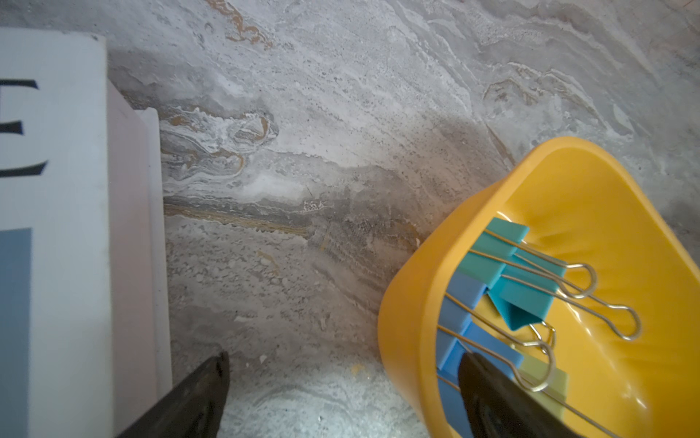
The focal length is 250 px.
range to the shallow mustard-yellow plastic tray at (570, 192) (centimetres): 13.4
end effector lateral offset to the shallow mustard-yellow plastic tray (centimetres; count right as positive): 12.3
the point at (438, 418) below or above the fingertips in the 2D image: below
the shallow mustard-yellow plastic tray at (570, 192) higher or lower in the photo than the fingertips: higher
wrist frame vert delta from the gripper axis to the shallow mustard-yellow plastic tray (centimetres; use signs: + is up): 4.0
